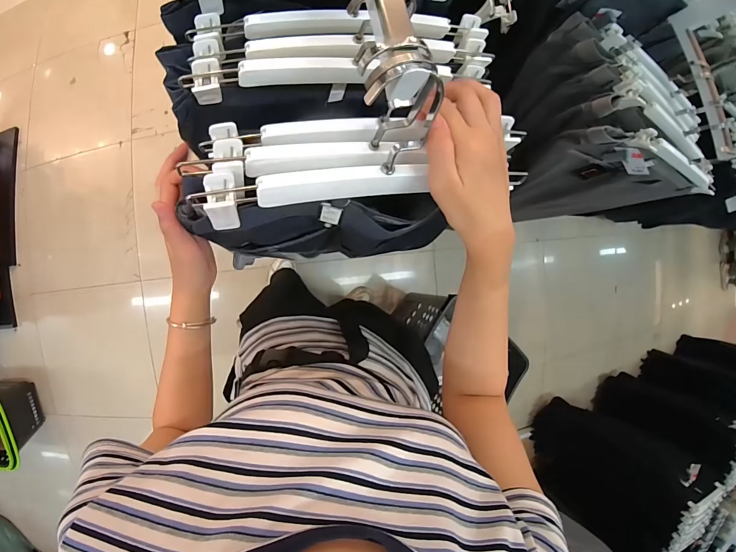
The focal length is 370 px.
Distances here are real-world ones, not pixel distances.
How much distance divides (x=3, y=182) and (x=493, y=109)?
2.13 m

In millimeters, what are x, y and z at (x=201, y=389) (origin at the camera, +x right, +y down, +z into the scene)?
(-182, 129, 369)

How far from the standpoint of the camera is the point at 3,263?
1.13 metres

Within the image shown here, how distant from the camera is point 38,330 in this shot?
46.89 inches

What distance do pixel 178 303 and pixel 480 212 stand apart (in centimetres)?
28.4

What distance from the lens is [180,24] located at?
0.27m

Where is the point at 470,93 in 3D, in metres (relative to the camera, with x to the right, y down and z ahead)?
(0.088, -0.142, 0.262)

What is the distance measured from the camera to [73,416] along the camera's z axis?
1.25 metres

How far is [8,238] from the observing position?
3.775ft

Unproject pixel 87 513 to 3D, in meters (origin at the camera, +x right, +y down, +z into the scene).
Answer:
(-0.157, 0.146, 0.138)

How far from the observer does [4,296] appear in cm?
111.7

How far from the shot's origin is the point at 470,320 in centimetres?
33.6

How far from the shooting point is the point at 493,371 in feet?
1.14

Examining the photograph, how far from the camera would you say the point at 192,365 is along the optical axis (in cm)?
35.2

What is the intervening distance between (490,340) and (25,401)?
1.91 m
